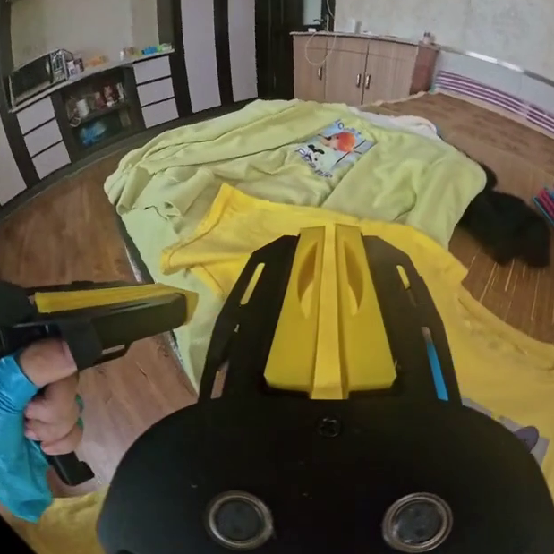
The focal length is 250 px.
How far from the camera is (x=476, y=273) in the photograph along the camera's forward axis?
0.35 m

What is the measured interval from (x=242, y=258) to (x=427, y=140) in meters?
0.57

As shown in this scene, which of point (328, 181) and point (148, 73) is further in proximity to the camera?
point (148, 73)

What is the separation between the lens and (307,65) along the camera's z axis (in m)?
1.83

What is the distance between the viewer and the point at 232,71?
101.35 inches

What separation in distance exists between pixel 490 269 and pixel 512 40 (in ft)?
7.33

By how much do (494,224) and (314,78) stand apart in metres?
2.37

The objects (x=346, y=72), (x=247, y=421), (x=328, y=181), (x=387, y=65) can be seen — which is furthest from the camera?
(x=346, y=72)

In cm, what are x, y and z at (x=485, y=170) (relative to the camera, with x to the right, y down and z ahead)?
(55.1, -26.8, 46.7)

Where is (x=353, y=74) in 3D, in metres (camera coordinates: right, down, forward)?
(0.579, -1.696, 1.584)

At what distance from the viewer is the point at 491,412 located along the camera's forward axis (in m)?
0.21

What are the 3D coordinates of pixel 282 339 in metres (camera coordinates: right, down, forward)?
(0.001, 0.019, 0.074)

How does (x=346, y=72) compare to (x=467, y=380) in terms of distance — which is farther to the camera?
(x=346, y=72)

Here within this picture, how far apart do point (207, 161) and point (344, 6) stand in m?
2.75

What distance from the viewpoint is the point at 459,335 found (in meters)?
0.27

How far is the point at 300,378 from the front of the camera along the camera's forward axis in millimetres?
65

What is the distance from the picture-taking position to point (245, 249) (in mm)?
326

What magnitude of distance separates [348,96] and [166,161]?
2013 millimetres

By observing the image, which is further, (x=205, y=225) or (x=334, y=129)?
(x=334, y=129)

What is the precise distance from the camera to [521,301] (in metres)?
0.30

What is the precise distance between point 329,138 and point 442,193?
34.4 centimetres

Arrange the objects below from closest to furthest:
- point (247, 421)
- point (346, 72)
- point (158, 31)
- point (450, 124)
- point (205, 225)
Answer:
point (247, 421)
point (205, 225)
point (450, 124)
point (346, 72)
point (158, 31)

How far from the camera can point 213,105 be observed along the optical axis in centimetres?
278.0
